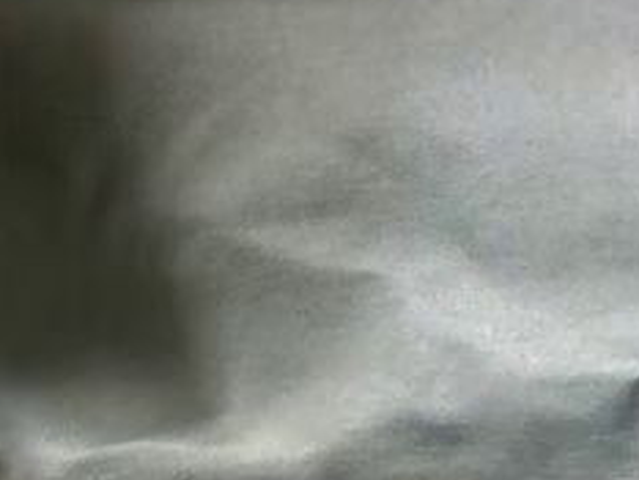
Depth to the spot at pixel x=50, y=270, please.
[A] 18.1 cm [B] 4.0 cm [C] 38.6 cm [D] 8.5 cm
D

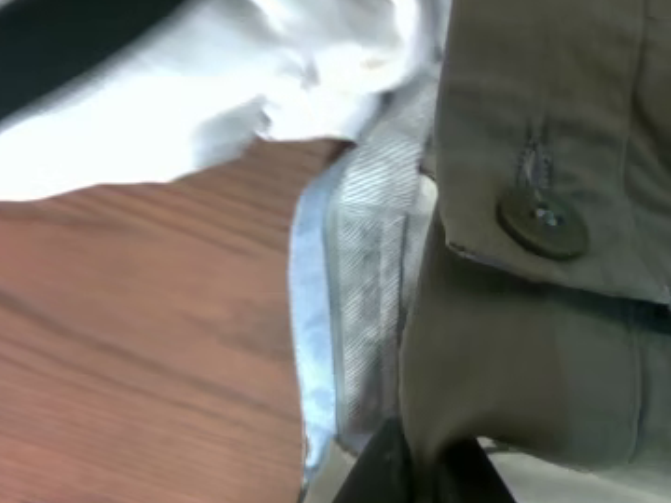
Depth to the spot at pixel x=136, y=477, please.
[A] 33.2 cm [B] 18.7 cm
A

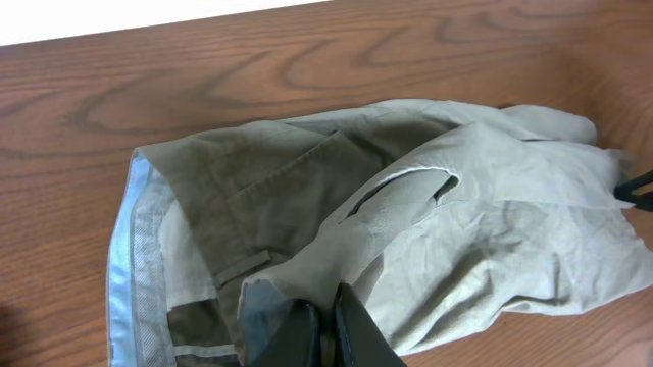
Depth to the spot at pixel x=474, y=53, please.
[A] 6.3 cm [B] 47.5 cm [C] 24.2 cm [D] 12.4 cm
B

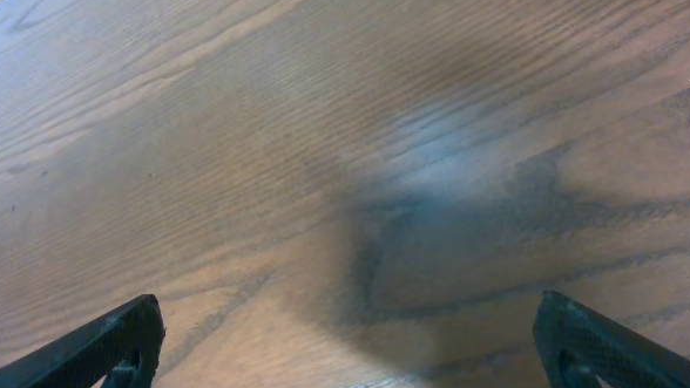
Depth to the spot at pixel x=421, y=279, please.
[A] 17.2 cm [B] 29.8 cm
A

